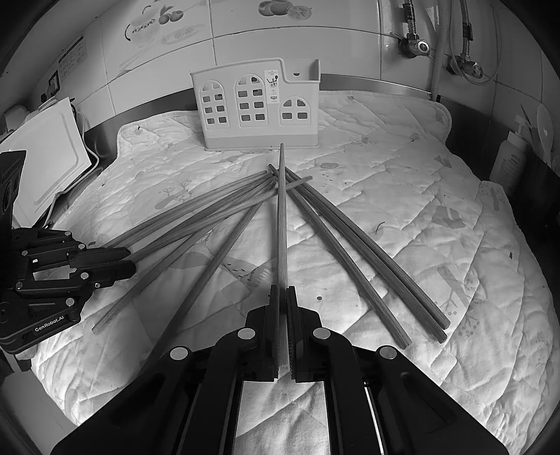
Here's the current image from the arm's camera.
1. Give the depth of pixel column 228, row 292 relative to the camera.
Depth: 14.2 centimetres.
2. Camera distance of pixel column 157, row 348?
10.9 centimetres from the camera.
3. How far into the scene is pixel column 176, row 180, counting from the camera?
Its depth is about 26.5 centimetres.
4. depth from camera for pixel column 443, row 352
The camera is 9.2 centimetres from pixel column 443, row 352.
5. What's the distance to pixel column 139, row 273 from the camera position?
Somewhere near 15.6 centimetres.
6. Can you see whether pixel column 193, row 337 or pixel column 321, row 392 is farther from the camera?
Probably pixel column 193, row 337.
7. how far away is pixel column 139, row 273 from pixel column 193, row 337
approx 8.3 centimetres
